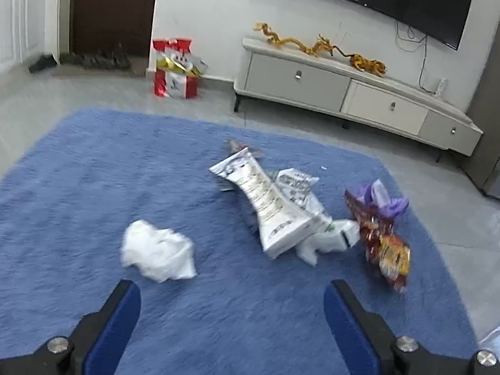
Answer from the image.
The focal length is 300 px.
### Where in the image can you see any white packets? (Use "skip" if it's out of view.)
(271, 206)

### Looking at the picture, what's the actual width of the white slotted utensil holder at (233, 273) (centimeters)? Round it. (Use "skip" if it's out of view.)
skip

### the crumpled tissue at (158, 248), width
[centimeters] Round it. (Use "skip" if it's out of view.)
Something like 5 cm.

